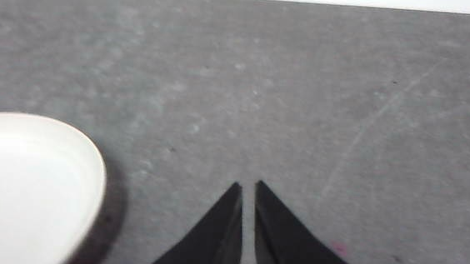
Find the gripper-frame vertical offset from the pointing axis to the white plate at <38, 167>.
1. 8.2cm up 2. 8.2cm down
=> 2.
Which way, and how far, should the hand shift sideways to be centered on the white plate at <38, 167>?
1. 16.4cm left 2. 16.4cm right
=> 1.
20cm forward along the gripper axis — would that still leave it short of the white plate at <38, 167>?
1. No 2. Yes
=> 1.
